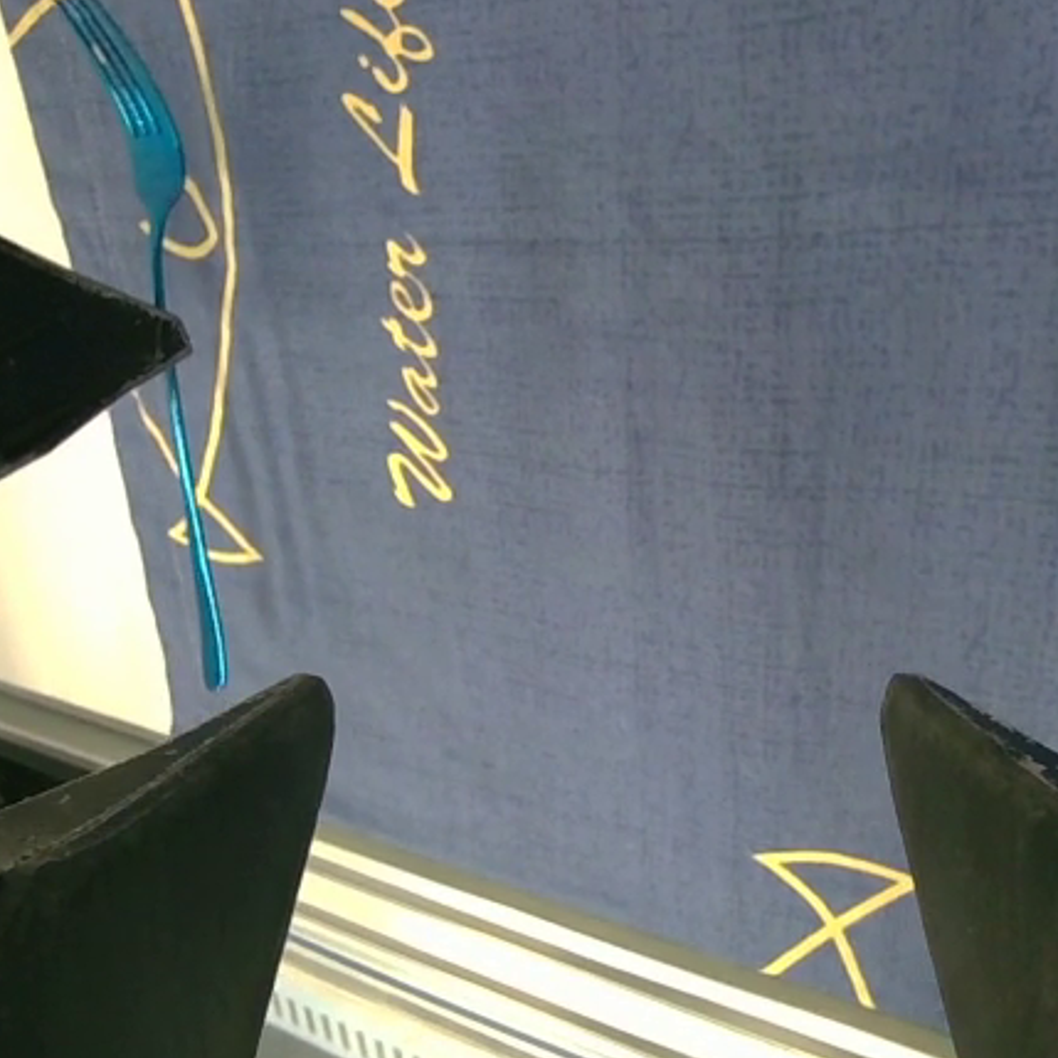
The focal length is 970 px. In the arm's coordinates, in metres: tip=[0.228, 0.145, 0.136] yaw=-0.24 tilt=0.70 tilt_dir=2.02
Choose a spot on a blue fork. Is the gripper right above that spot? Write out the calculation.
Blue fork: pixel (144, 109)
Spot straight below the gripper: (830, 495)
Error right in the image ≈ -0.238 m
Error up in the image ≈ 0.099 m
Image right, in the arm's axes = (cos(yaw), sin(yaw)) = (cos(-0.24), sin(-0.24)) = (0.971, -0.238)
Image up, in the arm's axes = (-sin(yaw), cos(yaw)) = (0.238, 0.971)
Move = error right · image right + error up · image up = -0.238 · (0.971, -0.238) + 0.099 · (0.238, 0.971) = (-0.208, 0.153) m
New position = tip + move = (0.228, 0.145) + (-0.208, 0.153) = (0.020, 0.298) m
Distance to move = √((-0.208)² + 0.153²) = 0.258 m
Lined up (within 0.02 m)? 0.258 ≥ 0.02, so no
